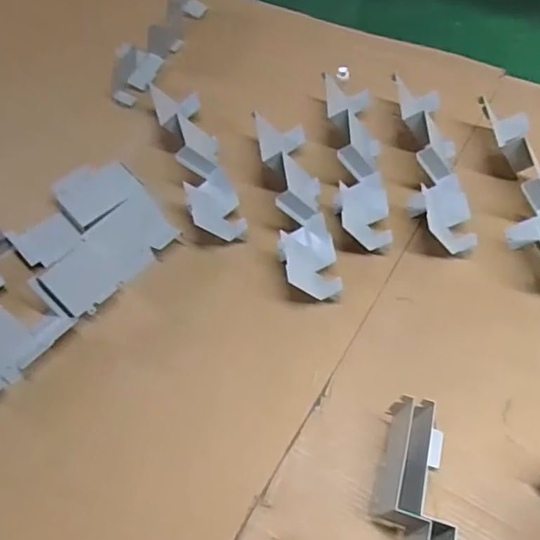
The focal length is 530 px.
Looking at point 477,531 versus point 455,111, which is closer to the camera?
point 477,531

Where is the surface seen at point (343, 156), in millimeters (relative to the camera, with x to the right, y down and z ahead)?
(109, -168, 780)

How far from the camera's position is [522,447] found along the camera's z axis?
0.584m

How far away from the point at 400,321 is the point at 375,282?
6.5 cm

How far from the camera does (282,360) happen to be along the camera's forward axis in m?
0.683

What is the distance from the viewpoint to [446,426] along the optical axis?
60.8cm

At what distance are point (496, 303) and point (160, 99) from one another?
600 mm

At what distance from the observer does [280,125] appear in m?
0.912

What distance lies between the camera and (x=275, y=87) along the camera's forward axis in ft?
3.189

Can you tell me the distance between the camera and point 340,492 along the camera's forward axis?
58.1 cm

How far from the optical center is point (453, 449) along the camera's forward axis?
59.5cm

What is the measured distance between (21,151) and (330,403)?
141.3cm

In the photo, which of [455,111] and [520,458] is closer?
[520,458]

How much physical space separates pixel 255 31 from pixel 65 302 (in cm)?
67.3

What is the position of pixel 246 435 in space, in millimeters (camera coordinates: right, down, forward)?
(-29, 205, 655)

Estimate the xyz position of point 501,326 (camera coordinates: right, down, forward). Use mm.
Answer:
(302, 74, 677)

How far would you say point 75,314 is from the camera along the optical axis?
70.5 centimetres

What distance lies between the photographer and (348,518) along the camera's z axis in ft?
1.864

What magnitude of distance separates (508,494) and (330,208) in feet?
1.388

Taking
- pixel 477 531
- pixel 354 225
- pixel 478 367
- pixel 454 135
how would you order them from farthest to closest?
pixel 454 135
pixel 354 225
pixel 478 367
pixel 477 531

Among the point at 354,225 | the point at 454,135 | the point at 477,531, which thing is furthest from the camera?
the point at 454,135

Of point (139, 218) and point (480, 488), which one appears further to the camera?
point (139, 218)

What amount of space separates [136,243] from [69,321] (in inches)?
5.78
